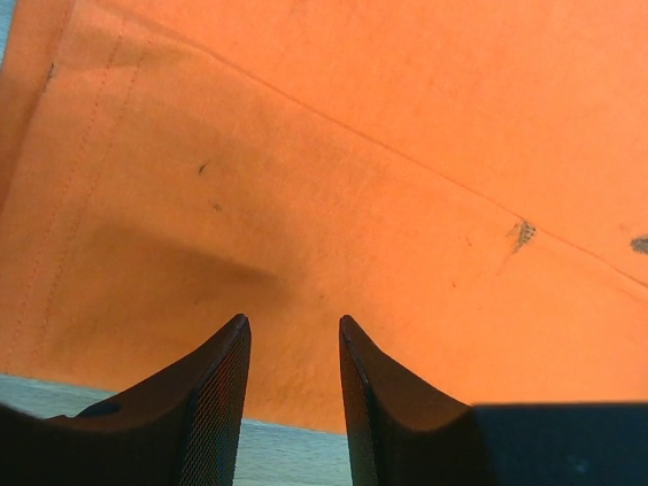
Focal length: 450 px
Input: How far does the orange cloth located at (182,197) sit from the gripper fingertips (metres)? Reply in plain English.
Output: From the fingertips, the distance to the orange cloth located at (182,197) comes to 0.06 m.
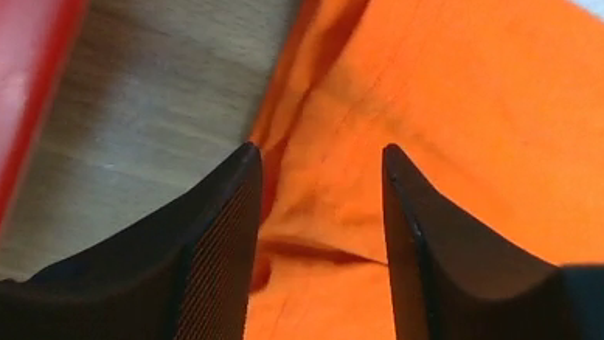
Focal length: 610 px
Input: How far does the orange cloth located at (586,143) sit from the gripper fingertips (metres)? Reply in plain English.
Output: From the fingertips, the distance to the orange cloth located at (586,143) comes to 0.10 m.
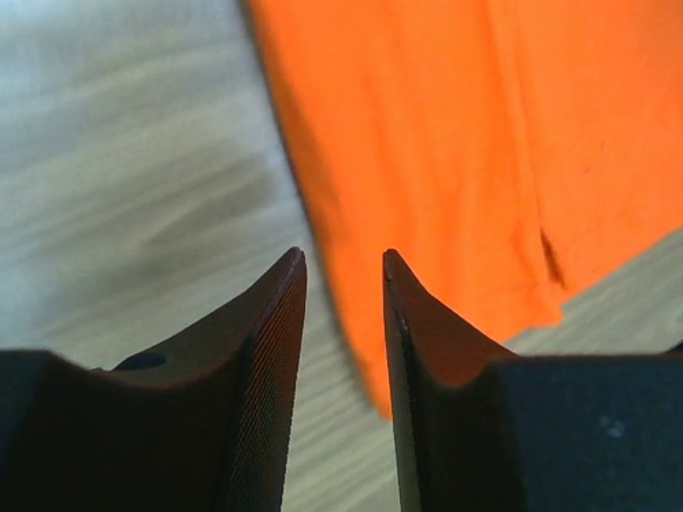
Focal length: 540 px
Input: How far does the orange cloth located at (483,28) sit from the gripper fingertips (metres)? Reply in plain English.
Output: From the fingertips, the distance to the orange cloth located at (483,28) comes to 0.11 m.
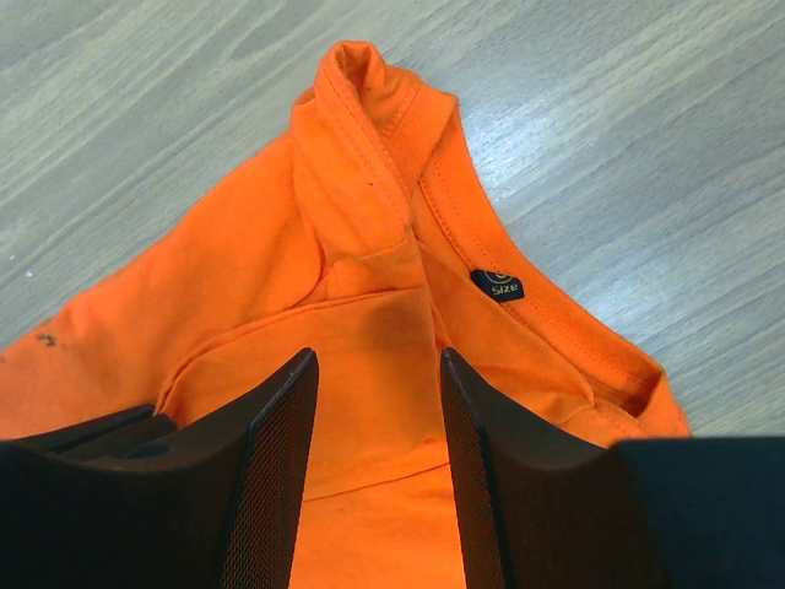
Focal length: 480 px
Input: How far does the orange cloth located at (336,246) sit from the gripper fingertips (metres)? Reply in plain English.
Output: From the fingertips, the distance to the orange cloth located at (336,246) comes to 0.05 m.
